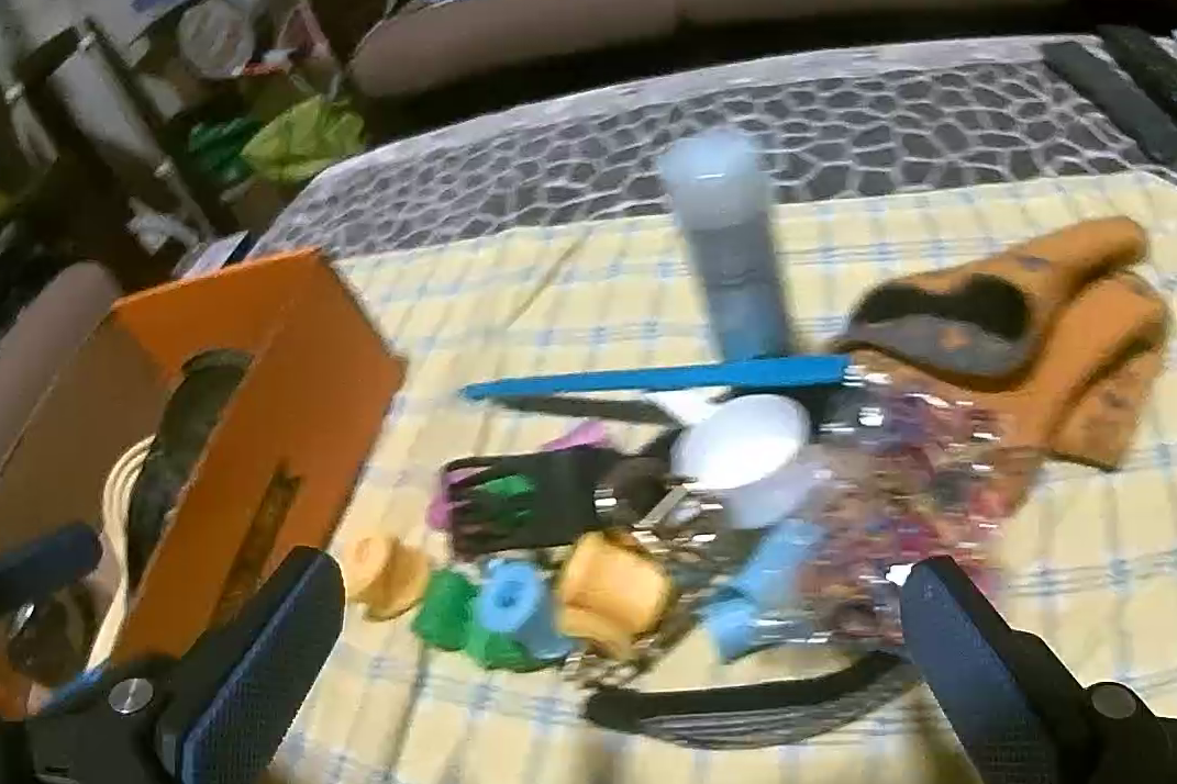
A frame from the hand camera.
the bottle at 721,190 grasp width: 3.0 cm
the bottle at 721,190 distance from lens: 21.3 cm
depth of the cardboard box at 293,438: 28.0 cm
